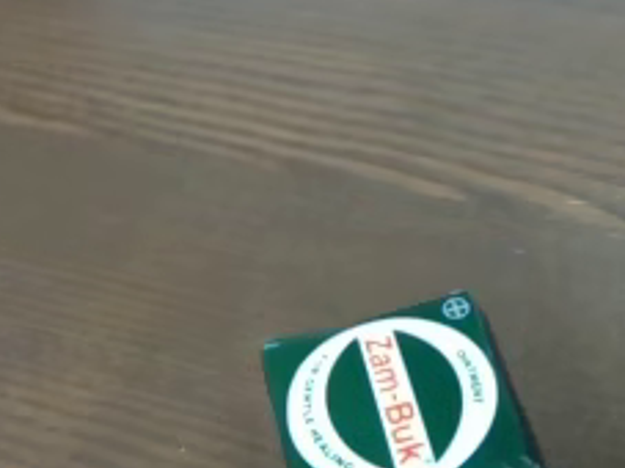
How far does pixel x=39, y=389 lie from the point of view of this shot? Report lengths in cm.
30 cm
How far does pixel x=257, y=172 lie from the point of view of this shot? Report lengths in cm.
36 cm
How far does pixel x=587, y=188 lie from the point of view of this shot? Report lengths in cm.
33 cm
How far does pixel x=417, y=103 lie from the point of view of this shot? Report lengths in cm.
38 cm
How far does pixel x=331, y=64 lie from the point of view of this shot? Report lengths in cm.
41 cm
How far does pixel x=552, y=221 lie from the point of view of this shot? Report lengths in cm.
32 cm
